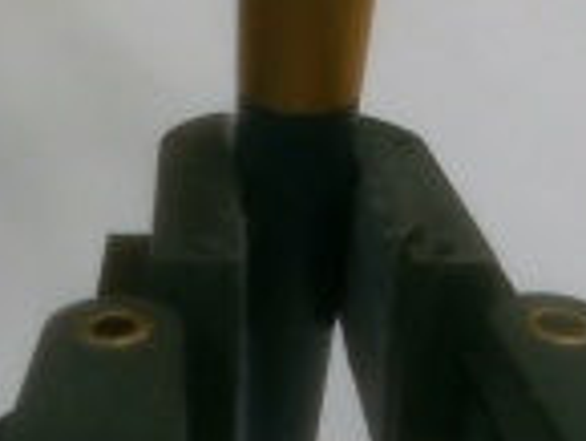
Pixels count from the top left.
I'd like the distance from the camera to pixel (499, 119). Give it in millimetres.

Approximately 382 millimeters.

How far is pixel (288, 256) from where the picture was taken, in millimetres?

Approximately 88 millimeters.

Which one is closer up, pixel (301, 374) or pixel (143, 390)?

Pixel (143, 390).

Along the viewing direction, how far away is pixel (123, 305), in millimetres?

Approximately 70 millimeters.

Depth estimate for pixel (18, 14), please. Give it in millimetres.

Approximately 397 millimeters.

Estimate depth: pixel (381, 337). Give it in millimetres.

Approximately 77 millimeters.

